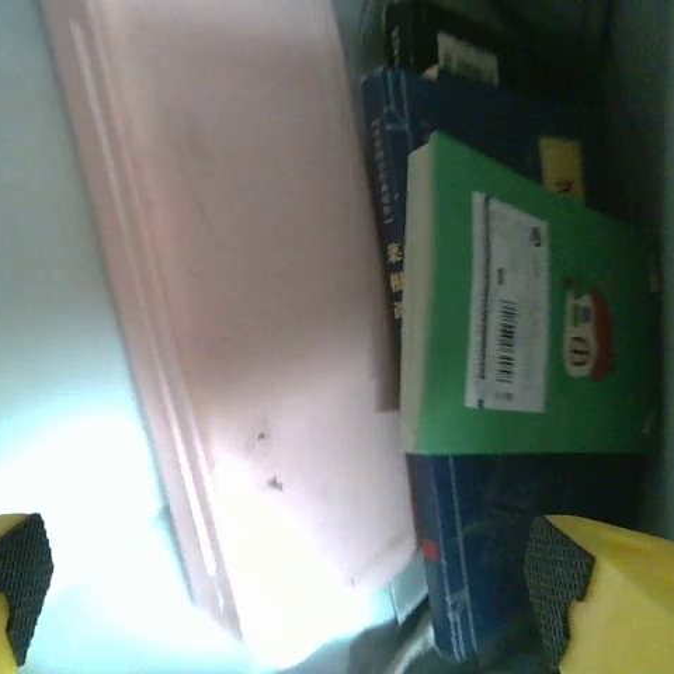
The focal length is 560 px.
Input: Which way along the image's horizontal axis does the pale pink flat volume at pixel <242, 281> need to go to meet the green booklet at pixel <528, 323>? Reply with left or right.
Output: Right
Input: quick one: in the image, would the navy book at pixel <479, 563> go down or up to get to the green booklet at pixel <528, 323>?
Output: Up
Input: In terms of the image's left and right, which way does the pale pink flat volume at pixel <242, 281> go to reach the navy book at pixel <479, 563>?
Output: Right
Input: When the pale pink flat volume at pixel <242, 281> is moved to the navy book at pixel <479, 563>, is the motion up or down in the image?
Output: Down
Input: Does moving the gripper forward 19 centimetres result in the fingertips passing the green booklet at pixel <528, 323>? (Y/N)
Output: Y
